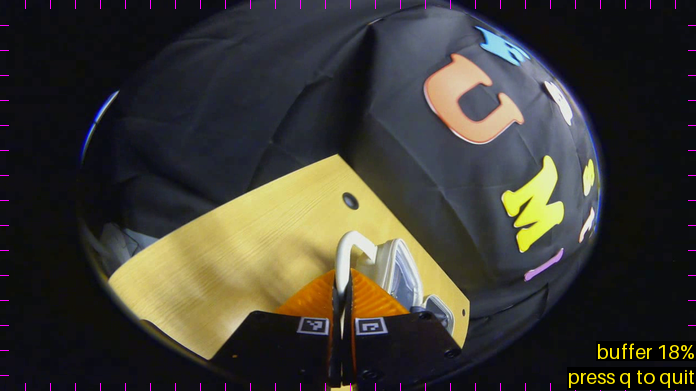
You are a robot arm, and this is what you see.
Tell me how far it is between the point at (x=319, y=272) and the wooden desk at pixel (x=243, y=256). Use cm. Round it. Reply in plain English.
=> From the point at (x=319, y=272) to the wooden desk at pixel (x=243, y=256) it is 11cm.
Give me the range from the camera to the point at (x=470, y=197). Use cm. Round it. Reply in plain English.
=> The estimated depth of the point at (x=470, y=197) from the camera is 40cm.
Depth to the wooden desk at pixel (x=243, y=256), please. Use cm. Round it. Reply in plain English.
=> The camera's distance to the wooden desk at pixel (x=243, y=256) comes out to 17cm.
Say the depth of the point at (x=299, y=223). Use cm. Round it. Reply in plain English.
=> The depth at the point at (x=299, y=223) is 26cm.
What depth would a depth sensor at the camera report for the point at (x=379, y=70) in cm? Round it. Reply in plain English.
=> Relative to the camera, the point at (x=379, y=70) sits at a depth of 34cm.
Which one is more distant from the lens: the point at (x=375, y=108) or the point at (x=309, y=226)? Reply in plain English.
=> Of the point at (x=375, y=108) and the point at (x=309, y=226), the camera is farther from the point at (x=375, y=108).
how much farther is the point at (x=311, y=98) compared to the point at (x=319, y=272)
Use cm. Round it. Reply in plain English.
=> The point at (x=311, y=98) is more remote from the camera than the point at (x=319, y=272) by 20cm.
